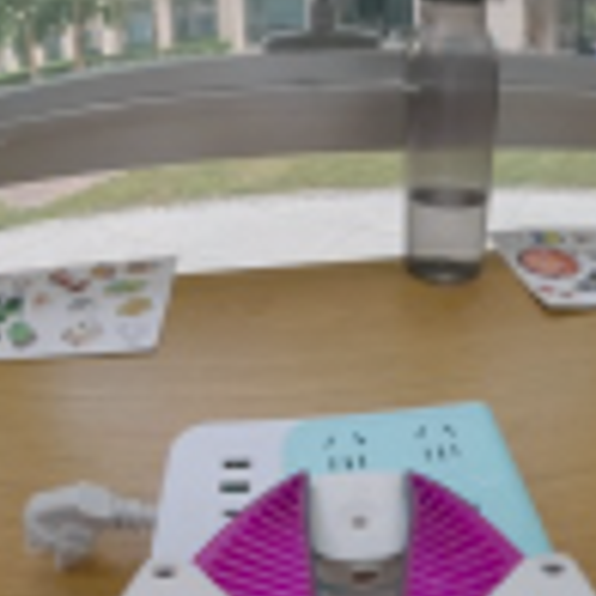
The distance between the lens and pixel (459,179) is 380 mm.
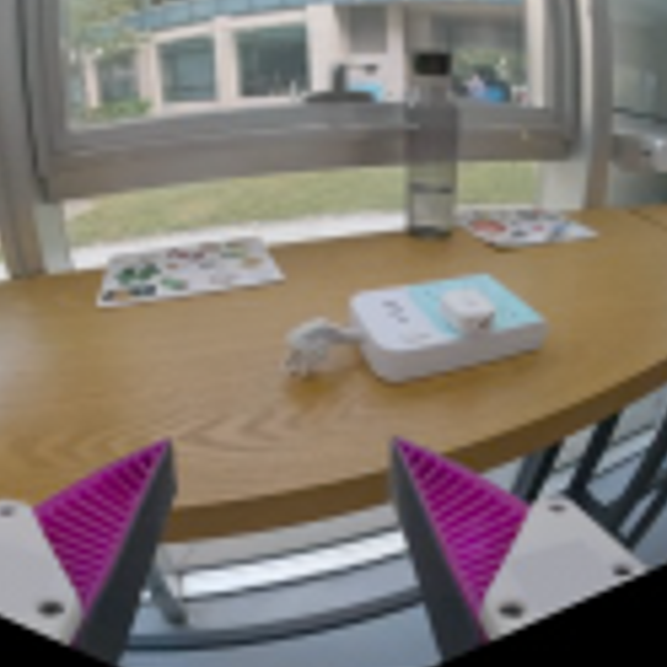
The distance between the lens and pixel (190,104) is 601 mm.
